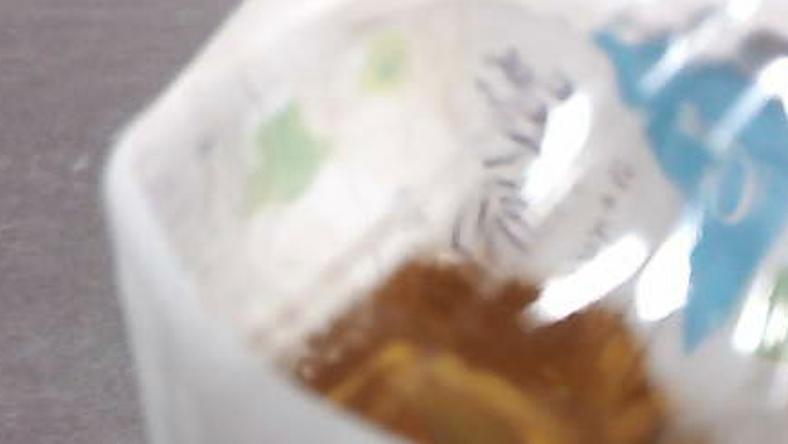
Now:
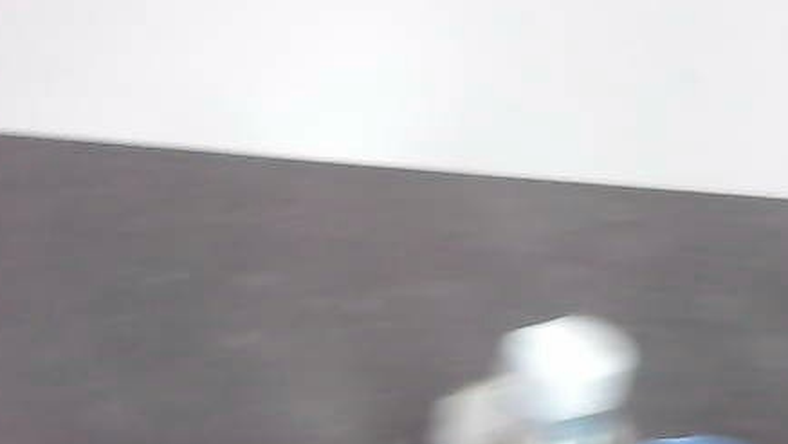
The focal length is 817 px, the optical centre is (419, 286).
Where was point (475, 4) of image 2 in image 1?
out of view
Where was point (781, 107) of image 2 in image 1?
out of view
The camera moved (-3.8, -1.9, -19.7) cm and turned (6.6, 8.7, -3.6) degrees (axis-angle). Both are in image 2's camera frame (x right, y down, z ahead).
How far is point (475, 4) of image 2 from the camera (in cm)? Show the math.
In image 1: out of view, so can't triangulate
Estimated depth ≈ 71.7 cm
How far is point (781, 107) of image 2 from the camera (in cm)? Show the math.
In image 1: out of view, so can't triangulate
Estimated depth ≈ 87.2 cm
